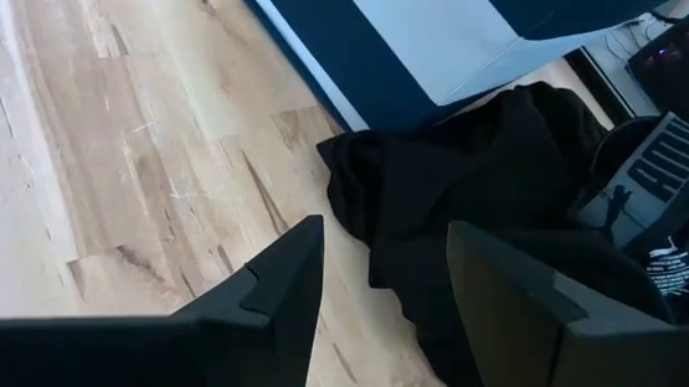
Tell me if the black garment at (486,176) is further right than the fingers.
yes
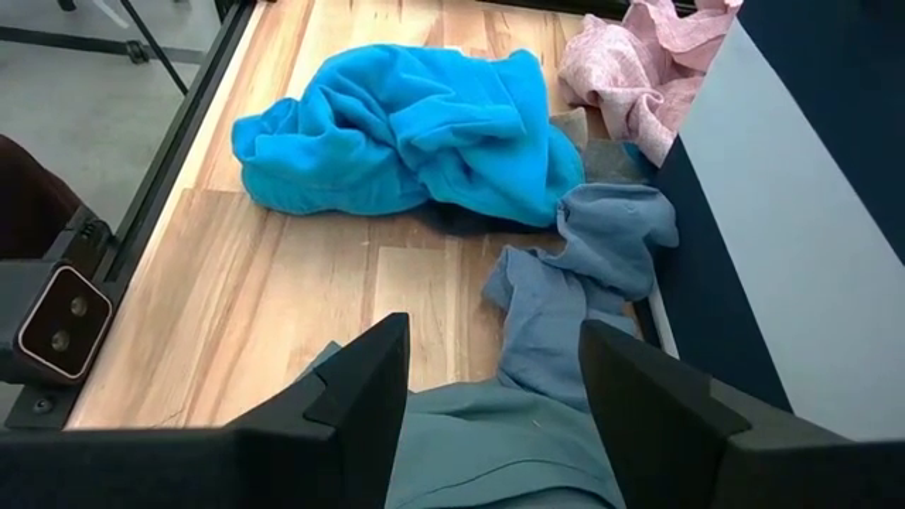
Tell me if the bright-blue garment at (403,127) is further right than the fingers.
no
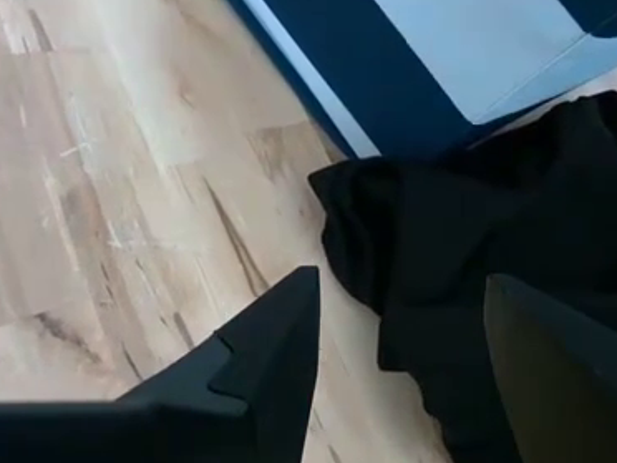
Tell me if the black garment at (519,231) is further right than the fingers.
yes
